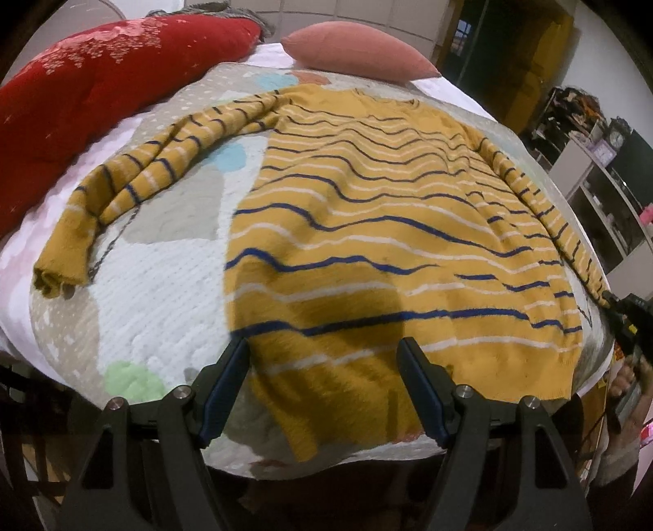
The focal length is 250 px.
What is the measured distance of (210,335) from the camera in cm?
13.4

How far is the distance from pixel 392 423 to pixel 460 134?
421 mm

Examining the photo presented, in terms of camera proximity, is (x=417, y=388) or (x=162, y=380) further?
(x=162, y=380)

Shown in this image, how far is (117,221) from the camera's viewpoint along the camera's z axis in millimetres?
163

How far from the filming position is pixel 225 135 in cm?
24.1

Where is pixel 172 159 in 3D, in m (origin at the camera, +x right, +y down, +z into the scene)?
(-0.144, -0.110, 0.191)

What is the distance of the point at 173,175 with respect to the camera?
19.4cm

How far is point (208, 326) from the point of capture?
0.136 metres

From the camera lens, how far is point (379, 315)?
13.2 cm

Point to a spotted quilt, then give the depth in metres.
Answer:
[163, 286], 0.141 metres

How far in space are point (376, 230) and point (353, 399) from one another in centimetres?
10.8

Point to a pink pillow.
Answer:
(359, 53)

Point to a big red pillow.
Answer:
[81, 90]

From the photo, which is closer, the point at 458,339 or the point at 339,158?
the point at 458,339

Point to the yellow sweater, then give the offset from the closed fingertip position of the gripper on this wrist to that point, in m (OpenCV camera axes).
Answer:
(379, 229), offset (0.039, -0.066, 0.038)

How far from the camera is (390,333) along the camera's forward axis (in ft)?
0.423

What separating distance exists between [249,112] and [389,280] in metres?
0.268

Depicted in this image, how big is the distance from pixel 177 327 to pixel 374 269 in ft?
0.413

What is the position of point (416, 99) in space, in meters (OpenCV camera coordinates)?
(0.187, -0.352, 0.392)

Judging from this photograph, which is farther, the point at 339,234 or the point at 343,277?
the point at 339,234

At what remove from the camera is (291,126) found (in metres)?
0.273
